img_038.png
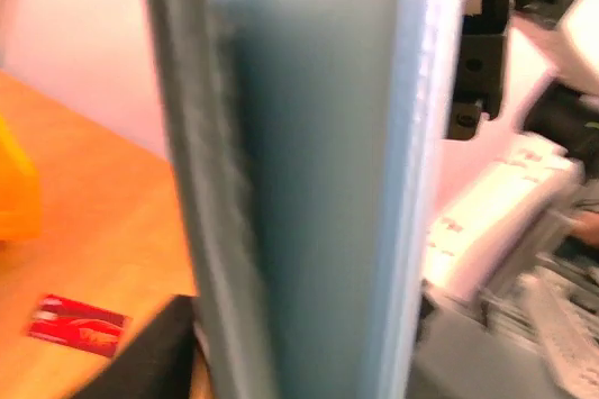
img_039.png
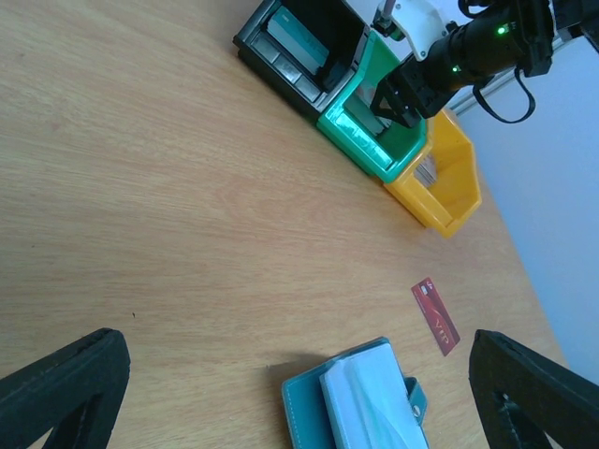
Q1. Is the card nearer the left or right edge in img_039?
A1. right

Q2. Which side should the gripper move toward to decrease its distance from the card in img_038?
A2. left

